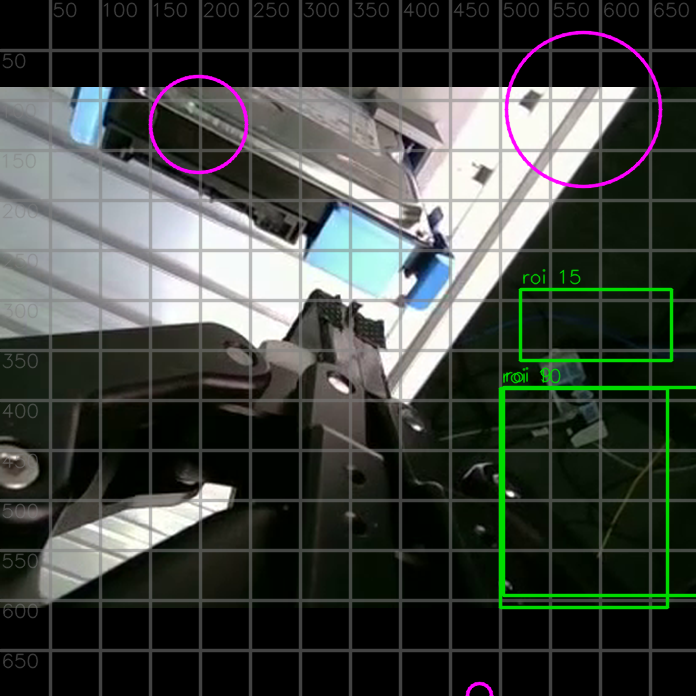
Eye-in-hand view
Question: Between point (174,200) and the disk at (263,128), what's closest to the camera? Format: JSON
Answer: {"answer": "disk at (263,128)"}

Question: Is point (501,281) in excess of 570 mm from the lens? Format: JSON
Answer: {"answer": true}

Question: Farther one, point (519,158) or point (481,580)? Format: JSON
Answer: {"answer": "point (519,158)"}

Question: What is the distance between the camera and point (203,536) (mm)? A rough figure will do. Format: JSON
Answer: {"answer_mm": 79}

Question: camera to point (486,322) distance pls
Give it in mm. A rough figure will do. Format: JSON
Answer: {"answer_mm": 1314}

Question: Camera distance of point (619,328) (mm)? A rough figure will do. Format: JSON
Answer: {"answer_mm": 1311}

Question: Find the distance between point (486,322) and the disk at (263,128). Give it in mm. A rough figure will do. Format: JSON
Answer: {"answer_mm": 1156}

